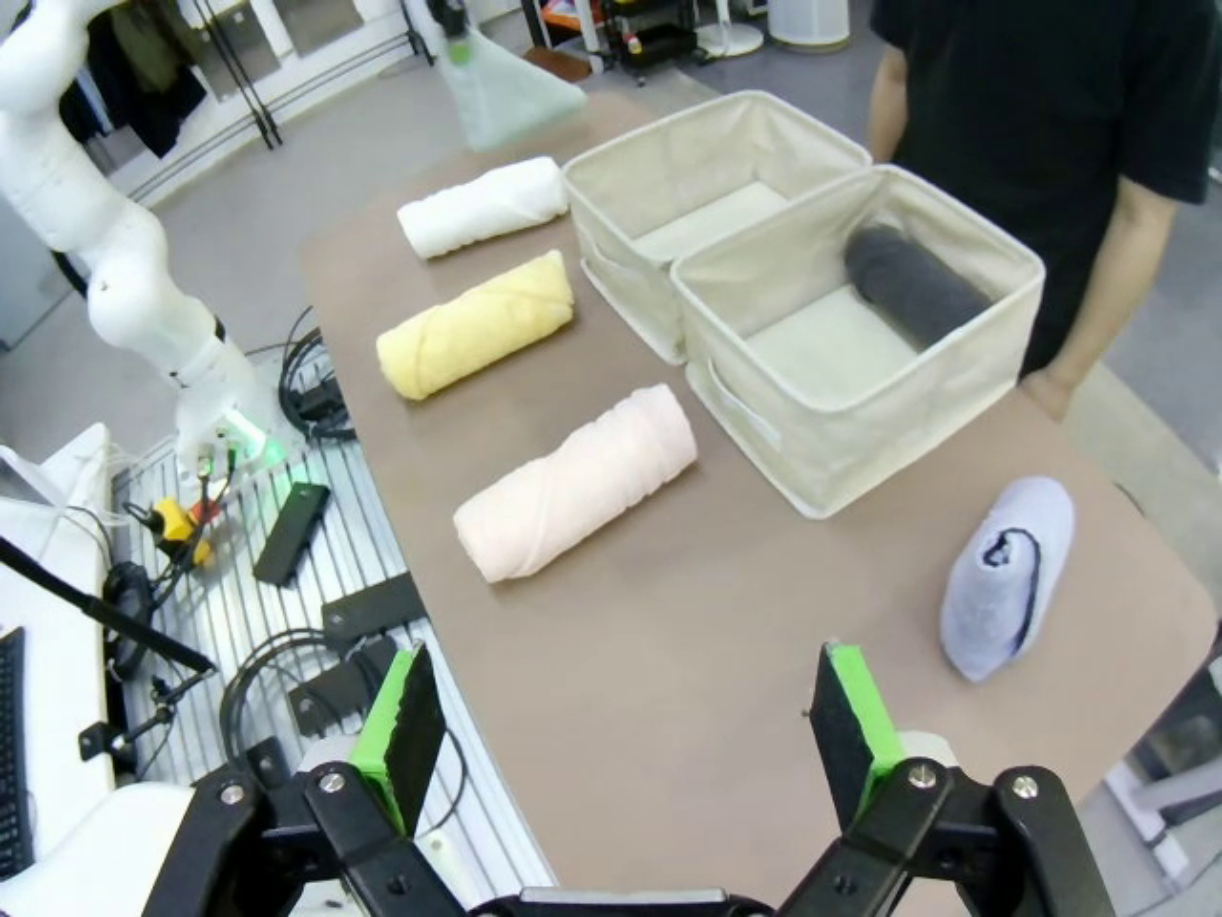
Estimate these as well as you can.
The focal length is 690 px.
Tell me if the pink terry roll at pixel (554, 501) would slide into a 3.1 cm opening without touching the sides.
no
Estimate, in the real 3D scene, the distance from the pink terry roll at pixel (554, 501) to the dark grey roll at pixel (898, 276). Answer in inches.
15.7 in
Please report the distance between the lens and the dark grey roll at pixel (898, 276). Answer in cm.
62.6 cm
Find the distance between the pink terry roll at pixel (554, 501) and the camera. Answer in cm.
56.6 cm
